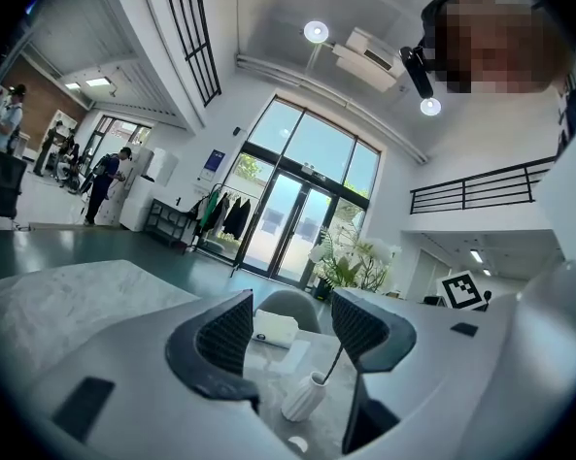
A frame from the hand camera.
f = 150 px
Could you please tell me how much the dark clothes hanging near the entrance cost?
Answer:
I can't tell their price from the photo.
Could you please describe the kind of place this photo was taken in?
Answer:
It is a bright, spacious indoor area with a high ceiling and tall glass doors.
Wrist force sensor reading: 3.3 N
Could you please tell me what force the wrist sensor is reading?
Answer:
3.3 N
How far away from the viewer does point (322, 184) sit? Reply in plain English.
Answer:
It's 3.50 metres away.
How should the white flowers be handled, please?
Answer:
Gently, without crushing the petals.
For this image, is the camera closer to point (330, 330) or not, when compared with the white box at (275, 325)?
Answer:
No.
